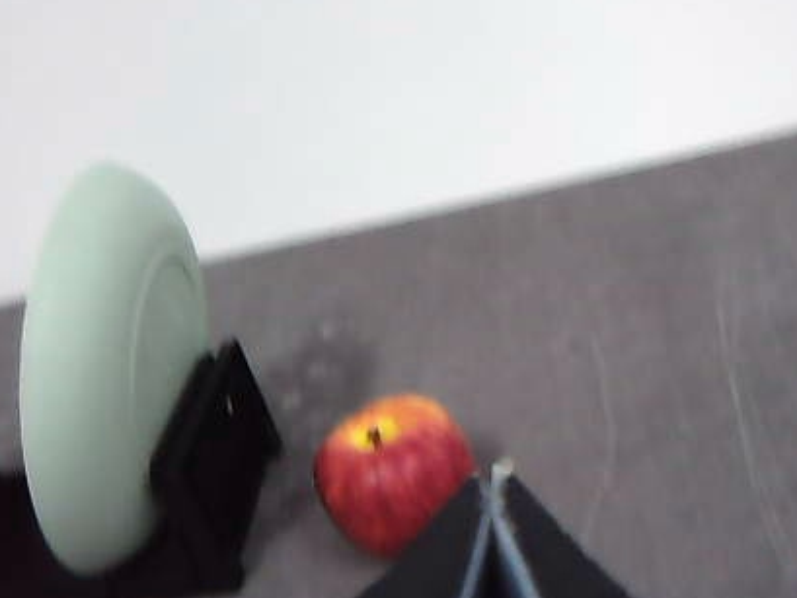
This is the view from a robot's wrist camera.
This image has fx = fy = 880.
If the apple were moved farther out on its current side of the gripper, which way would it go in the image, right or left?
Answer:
Left.
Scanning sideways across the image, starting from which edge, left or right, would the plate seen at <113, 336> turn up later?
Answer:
Right.
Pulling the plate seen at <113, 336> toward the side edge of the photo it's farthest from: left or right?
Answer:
Right.
